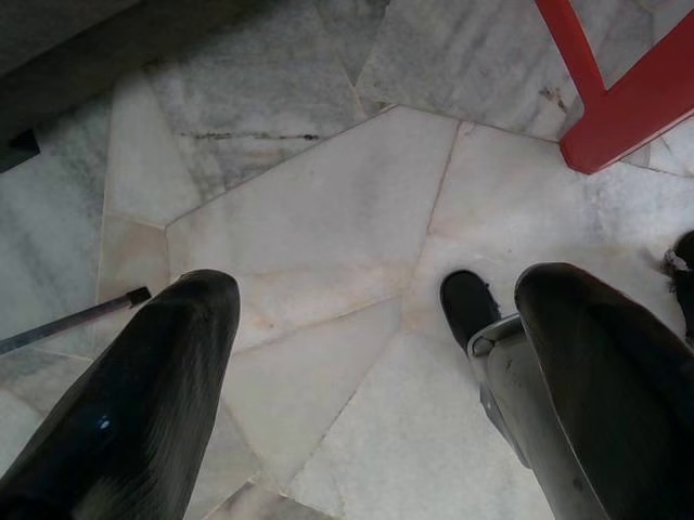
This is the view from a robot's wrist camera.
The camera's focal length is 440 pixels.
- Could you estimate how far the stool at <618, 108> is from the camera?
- About 459 mm
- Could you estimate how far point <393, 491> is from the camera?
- About 662 mm
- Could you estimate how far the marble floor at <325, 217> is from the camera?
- About 663 mm
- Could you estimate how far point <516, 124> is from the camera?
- About 617 mm
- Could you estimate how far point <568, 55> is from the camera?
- About 504 mm
